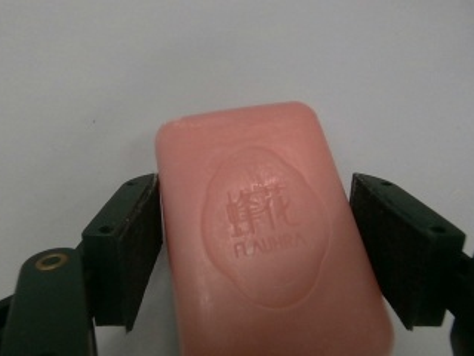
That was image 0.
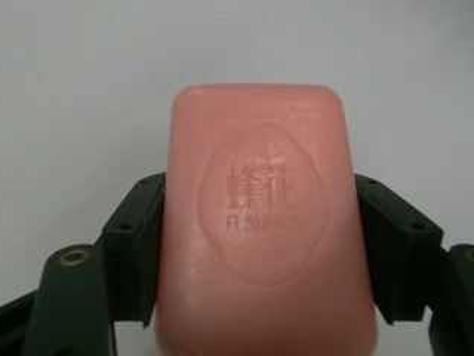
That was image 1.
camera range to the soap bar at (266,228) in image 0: 8.2 cm
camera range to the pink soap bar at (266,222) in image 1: 7.8 cm
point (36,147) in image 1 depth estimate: 15.1 cm
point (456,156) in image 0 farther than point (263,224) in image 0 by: 4.4 cm
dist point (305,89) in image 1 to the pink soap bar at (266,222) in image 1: 4.0 cm
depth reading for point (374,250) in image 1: 8.1 cm
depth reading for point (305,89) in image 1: 9.2 cm
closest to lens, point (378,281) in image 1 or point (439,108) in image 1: point (378,281) in image 1
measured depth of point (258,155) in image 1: 8.3 cm
